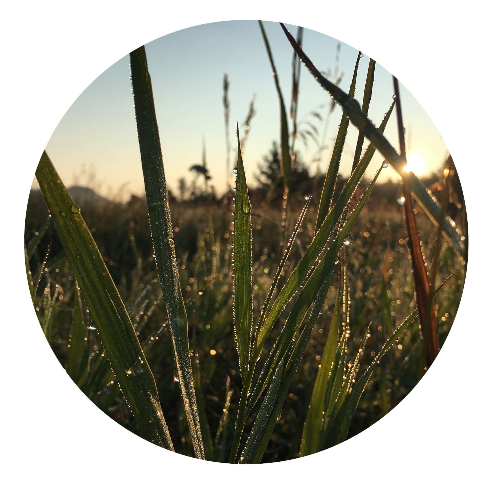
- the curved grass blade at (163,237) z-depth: 21.4 centimetres
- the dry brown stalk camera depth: 21.6 centimetres
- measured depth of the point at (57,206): 21.1 centimetres
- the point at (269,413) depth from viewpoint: 23.4 centimetres
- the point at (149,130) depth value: 20.6 centimetres
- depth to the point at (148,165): 20.8 centimetres
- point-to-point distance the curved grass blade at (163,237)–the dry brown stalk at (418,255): 13.2 centimetres
